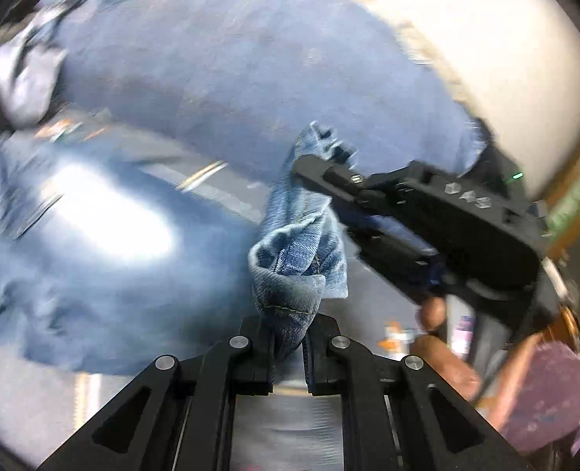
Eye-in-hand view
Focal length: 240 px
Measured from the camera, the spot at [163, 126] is 0.353 meters away.
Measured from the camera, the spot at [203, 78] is 0.322 meters away.
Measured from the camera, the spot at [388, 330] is 0.332 meters away.
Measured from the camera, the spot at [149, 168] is 0.282 meters away.
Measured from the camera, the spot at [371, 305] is 0.346 meters away.
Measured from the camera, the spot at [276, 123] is 0.397 meters away.
